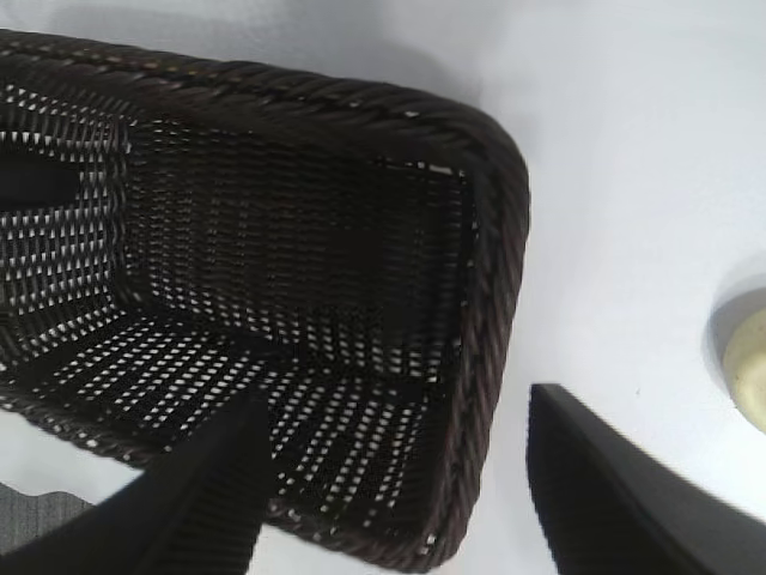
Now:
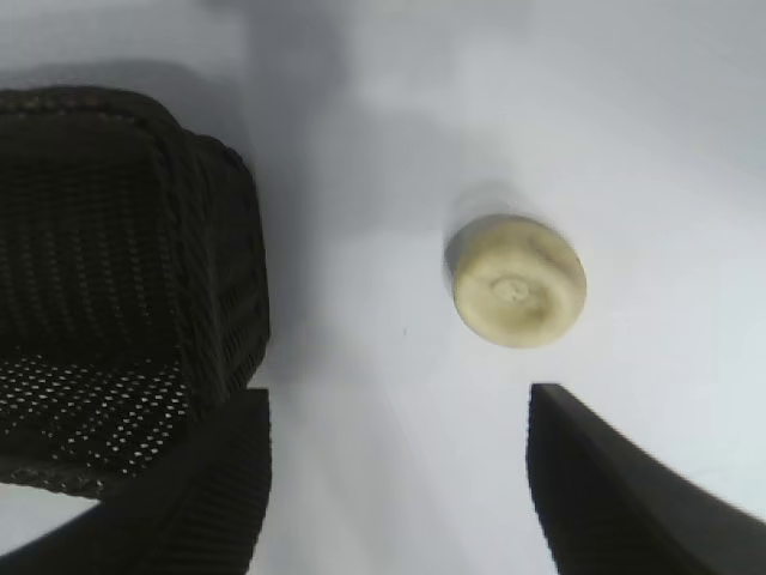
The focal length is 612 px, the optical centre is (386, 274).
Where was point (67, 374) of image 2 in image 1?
[242, 369]
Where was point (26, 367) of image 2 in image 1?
[196, 350]
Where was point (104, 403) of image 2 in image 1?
[287, 413]
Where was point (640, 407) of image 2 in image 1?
out of view
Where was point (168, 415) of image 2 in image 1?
[359, 444]
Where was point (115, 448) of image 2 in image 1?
[309, 474]
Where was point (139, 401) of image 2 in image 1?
[325, 420]
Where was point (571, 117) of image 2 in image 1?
out of view
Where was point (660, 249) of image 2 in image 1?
out of view
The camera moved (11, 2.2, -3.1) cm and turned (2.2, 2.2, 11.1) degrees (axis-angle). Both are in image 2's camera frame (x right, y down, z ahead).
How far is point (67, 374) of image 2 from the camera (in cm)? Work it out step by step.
In image 1: (242, 369)
Lens distortion: small
Corrected for the turn = (242, 369) rotated by (-2.2, -2.2, -11.1) degrees = (240, 423)
Disparity in x = 240 - 67 = 173 px
Pixels from centre = 240 - 386 = -146 px
Depth = (focal length * move right - pixels from centre * move ahead) / disparity = (612 * 11 - (-146) * (-3.1)) / 173 = (6732 - 452.6) / 173 = 6279.4 / 173 = 36.3 cm
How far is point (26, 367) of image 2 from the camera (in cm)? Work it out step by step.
In image 1: (196, 350)
Lens distortion: small
Corrected for the turn = (196, 350) rotated by (-2.2, -2.2, -11.1) degrees = (190, 413)
Disparity in x = 190 - 26 = 164 px
Pixels from centre = 190 - 386 = -196 px
Depth = (focal length * move right - pixels from centre * move ahead) / disparity = (612 * 11 - (-196) * (-3.1)) / 164 = (6732 - 607.6) / 164 = 6124.4 / 164 = 37.3 cm
